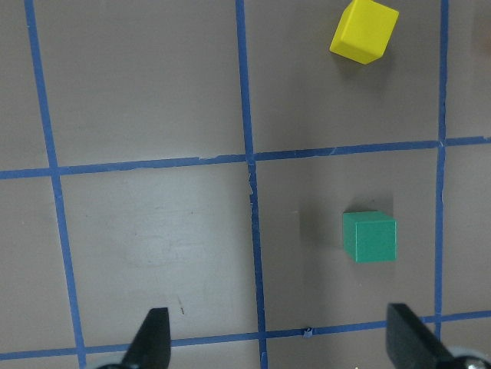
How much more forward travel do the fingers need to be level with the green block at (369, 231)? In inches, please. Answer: Looks like 9.8 in.
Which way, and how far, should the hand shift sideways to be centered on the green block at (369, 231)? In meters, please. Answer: From here, 0.128 m right.
